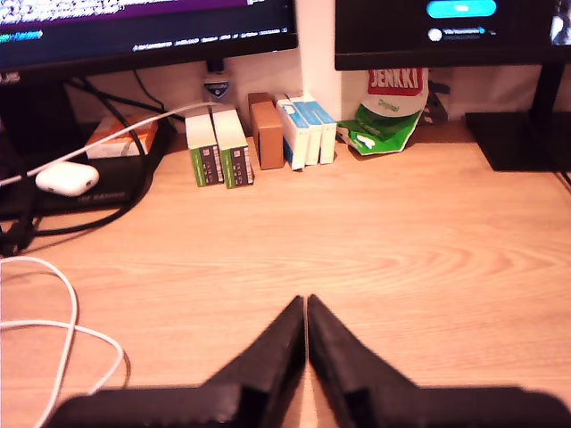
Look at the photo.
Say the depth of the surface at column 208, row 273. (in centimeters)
33.8 centimeters
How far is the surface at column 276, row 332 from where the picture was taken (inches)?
4.1 inches
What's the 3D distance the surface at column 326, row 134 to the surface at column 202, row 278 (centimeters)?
24.1 centimeters
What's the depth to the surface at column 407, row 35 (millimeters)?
430 millimeters
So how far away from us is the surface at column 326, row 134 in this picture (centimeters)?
48.0 centimeters
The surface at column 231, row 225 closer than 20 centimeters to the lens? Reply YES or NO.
NO
